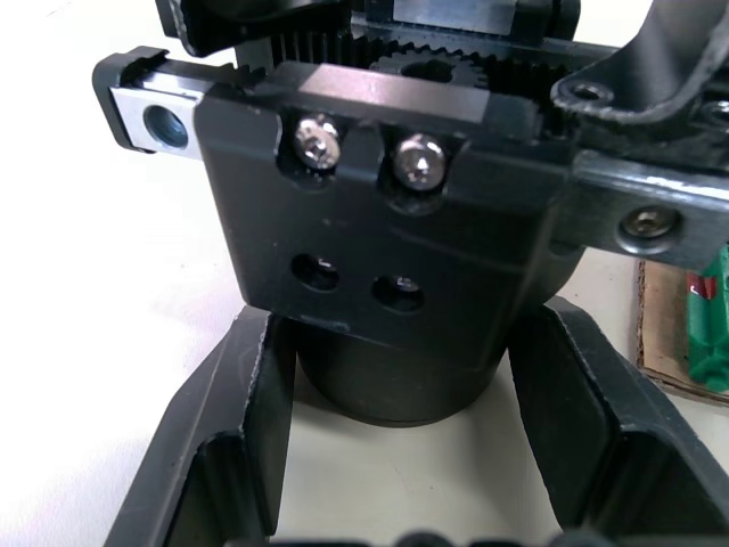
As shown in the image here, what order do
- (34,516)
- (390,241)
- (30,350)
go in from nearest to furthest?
(390,241) < (34,516) < (30,350)

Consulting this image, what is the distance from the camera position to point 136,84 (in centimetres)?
6.4

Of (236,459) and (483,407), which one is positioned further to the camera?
(483,407)

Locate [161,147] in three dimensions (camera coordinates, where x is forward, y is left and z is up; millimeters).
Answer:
(67, 30, 18)

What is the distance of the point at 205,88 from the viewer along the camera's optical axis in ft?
0.205

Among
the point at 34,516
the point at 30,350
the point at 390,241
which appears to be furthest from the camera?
the point at 30,350

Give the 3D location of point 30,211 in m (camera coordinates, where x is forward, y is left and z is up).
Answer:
(0.135, 0.101, 0.018)

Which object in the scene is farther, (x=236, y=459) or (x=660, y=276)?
(x=660, y=276)

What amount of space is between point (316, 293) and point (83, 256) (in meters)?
0.092

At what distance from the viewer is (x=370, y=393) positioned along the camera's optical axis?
0.083 m

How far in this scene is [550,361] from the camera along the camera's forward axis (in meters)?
0.072

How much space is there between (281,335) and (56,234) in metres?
0.093

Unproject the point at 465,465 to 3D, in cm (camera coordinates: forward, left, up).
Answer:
(9.0, -2.0, -3.9)

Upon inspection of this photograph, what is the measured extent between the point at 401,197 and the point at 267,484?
46 mm

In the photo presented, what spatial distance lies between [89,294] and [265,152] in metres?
0.087

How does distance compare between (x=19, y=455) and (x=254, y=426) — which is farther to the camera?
(x=19, y=455)

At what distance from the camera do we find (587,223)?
56mm

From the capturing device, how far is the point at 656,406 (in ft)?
0.198

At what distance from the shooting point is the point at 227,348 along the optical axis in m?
0.070

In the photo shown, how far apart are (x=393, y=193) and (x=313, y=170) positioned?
0.010 meters

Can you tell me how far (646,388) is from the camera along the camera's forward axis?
6.3 cm

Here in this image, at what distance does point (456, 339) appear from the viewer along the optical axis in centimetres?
6.2

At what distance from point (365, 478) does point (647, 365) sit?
66mm
